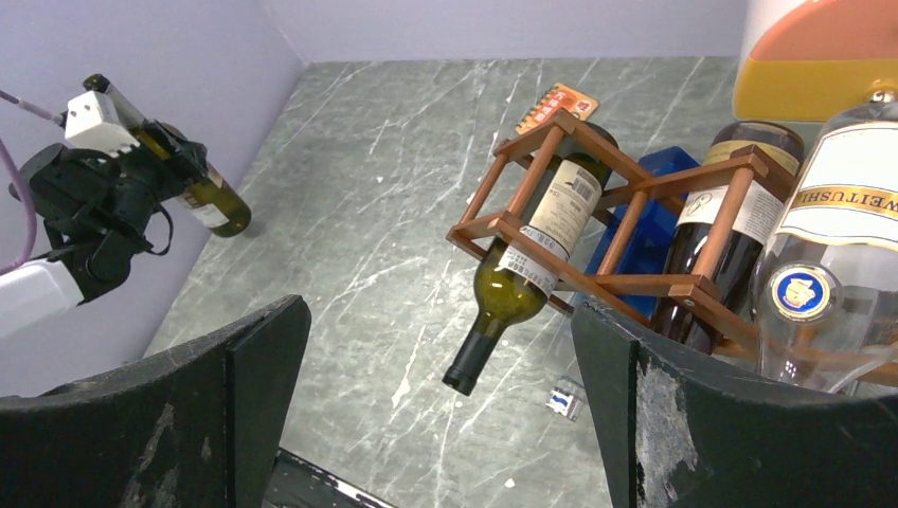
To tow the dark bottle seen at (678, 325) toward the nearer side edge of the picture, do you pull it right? Yes.
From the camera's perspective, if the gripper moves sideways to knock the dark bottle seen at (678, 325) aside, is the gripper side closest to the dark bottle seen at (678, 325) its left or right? Right.
